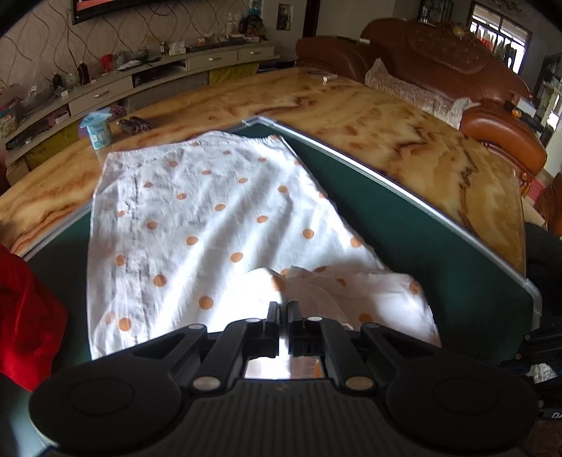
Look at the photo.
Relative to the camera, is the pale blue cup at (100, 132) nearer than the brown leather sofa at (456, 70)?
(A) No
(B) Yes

(B) Yes

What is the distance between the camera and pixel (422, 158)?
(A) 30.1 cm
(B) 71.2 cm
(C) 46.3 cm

(C) 46.3 cm

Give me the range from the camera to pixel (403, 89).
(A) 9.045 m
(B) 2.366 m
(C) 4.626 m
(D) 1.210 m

(D) 1.210 m

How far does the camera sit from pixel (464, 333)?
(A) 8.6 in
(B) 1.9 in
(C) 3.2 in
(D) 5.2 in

(A) 8.6 in

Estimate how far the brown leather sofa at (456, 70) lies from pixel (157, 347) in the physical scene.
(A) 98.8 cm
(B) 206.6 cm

(B) 206.6 cm

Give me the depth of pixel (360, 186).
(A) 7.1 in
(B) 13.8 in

(B) 13.8 in

